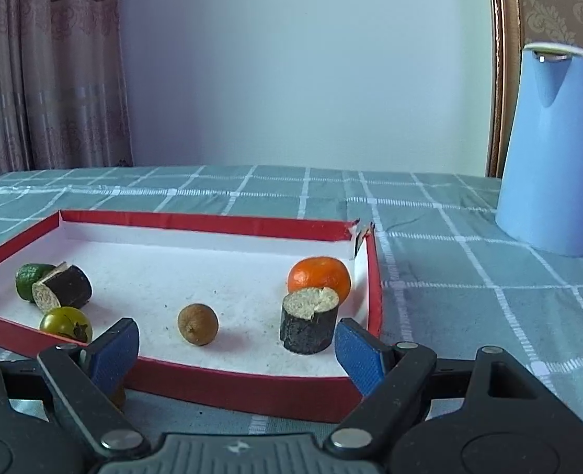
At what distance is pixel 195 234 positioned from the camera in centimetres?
35.8

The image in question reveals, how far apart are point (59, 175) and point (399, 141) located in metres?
0.863

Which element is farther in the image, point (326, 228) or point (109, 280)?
point (326, 228)

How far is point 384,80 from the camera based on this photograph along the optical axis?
99.9cm

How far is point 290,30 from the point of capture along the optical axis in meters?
1.027

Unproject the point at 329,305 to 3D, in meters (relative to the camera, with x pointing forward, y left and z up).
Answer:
(0.228, -0.023, -0.040)

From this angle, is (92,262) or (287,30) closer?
(92,262)

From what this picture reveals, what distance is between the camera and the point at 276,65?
1.083 m

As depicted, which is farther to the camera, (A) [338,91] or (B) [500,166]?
(A) [338,91]

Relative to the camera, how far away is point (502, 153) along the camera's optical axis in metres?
0.859

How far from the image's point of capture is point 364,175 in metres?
0.635

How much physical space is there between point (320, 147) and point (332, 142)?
4.0 cm

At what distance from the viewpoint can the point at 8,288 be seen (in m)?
0.279

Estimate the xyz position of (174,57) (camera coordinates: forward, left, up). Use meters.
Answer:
(1.169, 0.377, 0.601)

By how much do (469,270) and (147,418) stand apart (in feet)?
0.968

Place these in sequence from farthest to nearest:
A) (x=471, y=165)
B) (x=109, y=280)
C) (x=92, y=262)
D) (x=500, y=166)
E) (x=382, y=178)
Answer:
(x=471, y=165)
(x=500, y=166)
(x=382, y=178)
(x=92, y=262)
(x=109, y=280)

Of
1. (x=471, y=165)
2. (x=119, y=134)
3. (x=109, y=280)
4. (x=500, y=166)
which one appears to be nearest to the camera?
(x=109, y=280)

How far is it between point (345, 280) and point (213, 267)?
12.2 cm

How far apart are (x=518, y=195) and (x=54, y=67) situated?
3.917 ft

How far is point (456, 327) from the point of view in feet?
0.854

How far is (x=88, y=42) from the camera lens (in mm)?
1090

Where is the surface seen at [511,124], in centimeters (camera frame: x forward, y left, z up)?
(82.5, -55.0, 26.8)

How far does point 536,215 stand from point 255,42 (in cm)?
96.3
